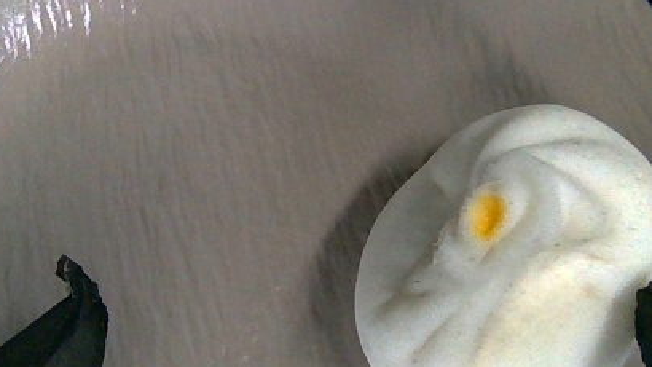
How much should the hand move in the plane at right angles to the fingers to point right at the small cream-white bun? Translate 2.2cm to the right and 1.0cm up.
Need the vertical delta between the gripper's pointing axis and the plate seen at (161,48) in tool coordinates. Shift 1.8cm up to line up.
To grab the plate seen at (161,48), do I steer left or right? Left, judging by the image.
